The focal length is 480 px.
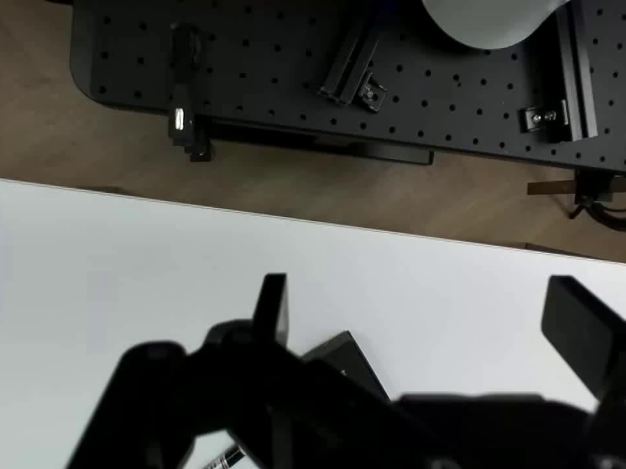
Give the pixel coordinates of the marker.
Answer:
(225,460)

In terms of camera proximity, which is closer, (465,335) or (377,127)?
(377,127)

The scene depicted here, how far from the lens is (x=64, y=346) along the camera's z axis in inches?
19.58

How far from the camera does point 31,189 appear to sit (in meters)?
0.478

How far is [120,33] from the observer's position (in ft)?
1.449

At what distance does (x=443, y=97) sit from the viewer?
0.483 meters

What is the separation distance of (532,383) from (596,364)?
1.687ft

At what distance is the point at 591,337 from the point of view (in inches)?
5.11

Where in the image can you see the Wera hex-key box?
[350,364]

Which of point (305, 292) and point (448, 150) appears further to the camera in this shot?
point (305, 292)

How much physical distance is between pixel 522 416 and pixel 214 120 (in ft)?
1.401

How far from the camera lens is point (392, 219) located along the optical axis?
1351 mm

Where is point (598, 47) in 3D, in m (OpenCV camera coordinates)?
(0.307, -0.202, 0.506)

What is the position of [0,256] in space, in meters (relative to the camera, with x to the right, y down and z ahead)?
(-0.306, 0.022, 0.480)

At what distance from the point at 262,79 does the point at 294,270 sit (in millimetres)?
200

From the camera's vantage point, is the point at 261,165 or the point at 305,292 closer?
the point at 305,292

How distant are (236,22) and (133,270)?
267 mm

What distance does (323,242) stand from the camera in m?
0.525

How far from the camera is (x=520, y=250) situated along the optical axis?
56.0cm
